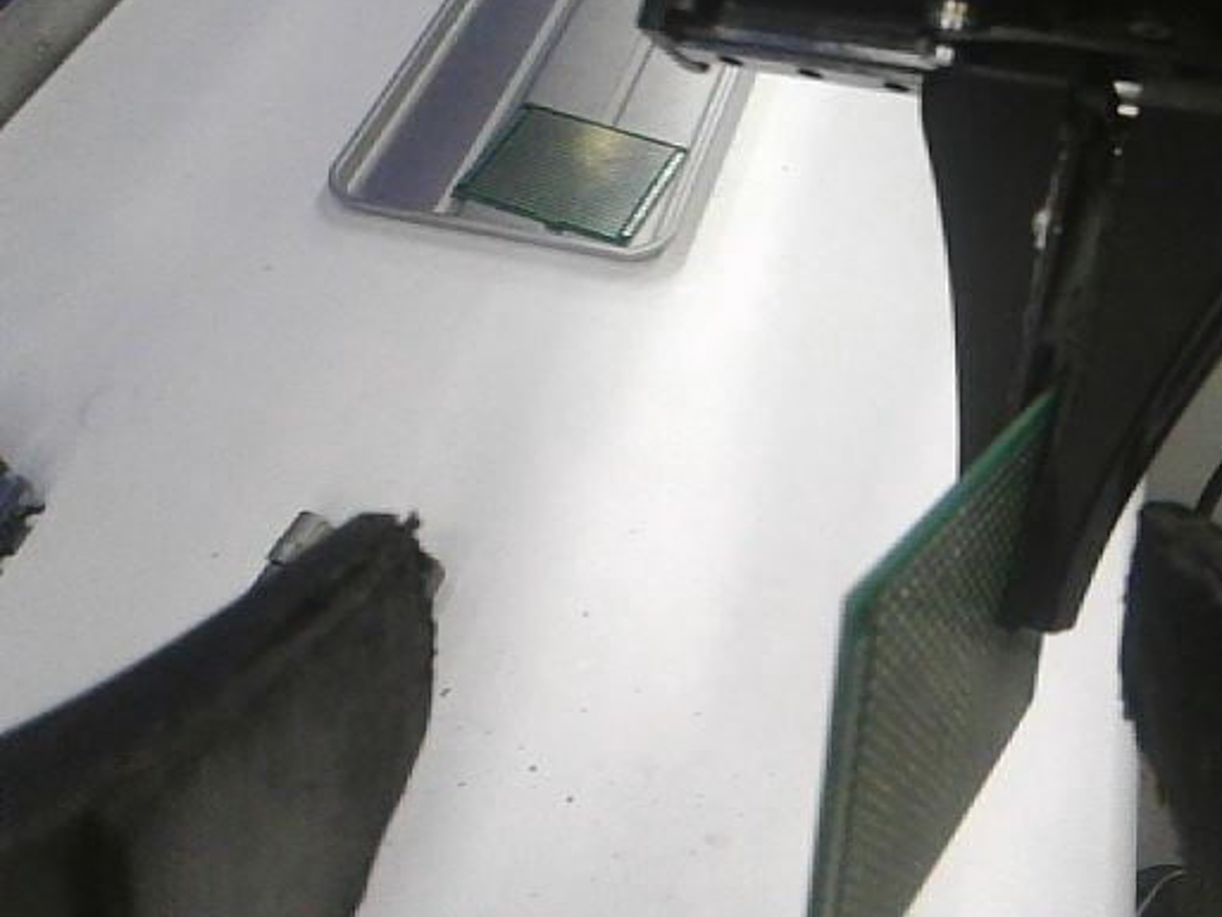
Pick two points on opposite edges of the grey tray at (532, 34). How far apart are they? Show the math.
Real size ≈ 15.1 cm
Edge pixels: (419, 40), (743, 99)
Size in the image = √((743 − 419)² + (99 − 40)²) = 329 px
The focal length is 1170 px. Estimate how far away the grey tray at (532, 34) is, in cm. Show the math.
Depth = focal length × real size / size in the image = 1170 × 15.1 / 329 = 53.7 cm
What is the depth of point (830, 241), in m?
0.465
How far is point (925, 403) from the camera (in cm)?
41.4
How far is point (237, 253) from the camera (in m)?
0.466
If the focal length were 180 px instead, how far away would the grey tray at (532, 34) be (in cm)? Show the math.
Depth = focal length × real size / size in the image = 180 × 15.1 / 329 = 8.3 cm
